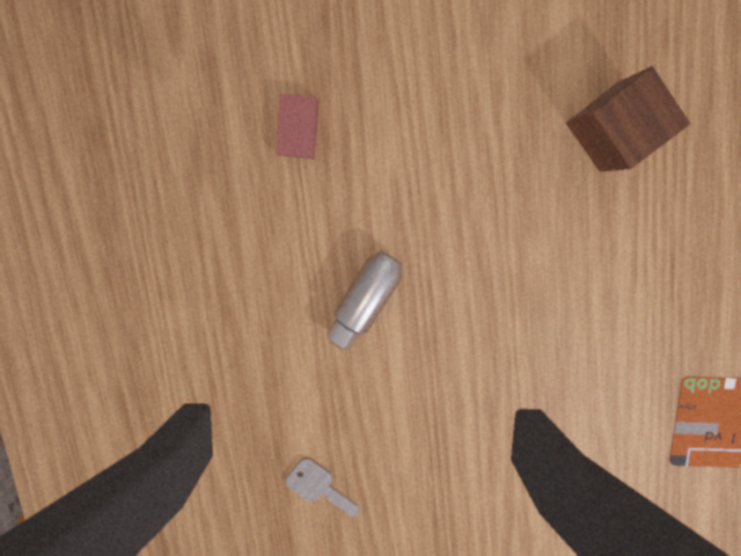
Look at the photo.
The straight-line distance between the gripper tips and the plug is 115 millimeters.
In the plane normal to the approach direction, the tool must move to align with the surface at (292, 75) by 37 millimeters left and 117 millimeters up.
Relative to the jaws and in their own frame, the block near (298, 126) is 33 millimeters left, 91 millimeters up and 129 millimeters forward.
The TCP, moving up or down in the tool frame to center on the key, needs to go 109 millimeters down.
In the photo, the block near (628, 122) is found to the right of the gripper.
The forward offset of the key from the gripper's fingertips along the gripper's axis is 130 millimeters.
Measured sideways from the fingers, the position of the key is 27 millimeters left.
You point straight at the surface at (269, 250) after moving 52 millimeters left and 28 millimeters up.
